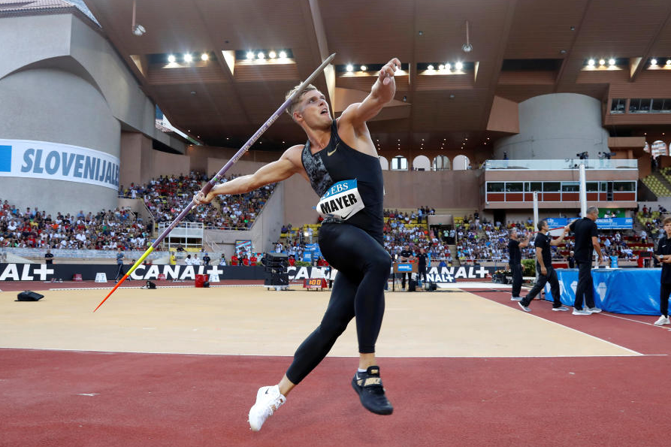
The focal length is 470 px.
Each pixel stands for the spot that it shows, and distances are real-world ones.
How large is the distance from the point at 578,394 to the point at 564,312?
7.28 m

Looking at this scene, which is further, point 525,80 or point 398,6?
point 525,80

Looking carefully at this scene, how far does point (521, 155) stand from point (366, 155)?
46404mm

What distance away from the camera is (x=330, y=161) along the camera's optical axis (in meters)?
2.86

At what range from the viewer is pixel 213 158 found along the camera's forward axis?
149 feet

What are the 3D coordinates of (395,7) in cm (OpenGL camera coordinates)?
(388, 1389, -3000)

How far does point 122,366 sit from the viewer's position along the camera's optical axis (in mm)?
4414

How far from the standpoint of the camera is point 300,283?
25.1 m

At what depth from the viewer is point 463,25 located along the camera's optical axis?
30.9m

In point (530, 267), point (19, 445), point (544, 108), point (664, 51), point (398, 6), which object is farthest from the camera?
point (544, 108)

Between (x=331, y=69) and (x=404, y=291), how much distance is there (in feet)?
77.9

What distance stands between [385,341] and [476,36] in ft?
99.6

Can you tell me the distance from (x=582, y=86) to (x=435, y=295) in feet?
114

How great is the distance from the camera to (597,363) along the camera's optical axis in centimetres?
448

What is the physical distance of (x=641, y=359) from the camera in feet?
15.3

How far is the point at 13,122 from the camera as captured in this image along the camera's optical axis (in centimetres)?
3028

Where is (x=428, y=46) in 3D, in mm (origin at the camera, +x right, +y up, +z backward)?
(6622, 12598, -33096)

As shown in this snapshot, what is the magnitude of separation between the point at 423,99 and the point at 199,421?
3832 centimetres

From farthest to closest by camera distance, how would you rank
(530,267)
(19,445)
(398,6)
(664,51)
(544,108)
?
(544,108), (664,51), (398,6), (530,267), (19,445)

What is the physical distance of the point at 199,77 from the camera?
36260 mm

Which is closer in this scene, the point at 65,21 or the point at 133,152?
the point at 65,21

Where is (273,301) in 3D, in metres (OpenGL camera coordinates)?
(-1.70, -2.16, -13.04)

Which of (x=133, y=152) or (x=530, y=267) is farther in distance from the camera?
(x=133, y=152)
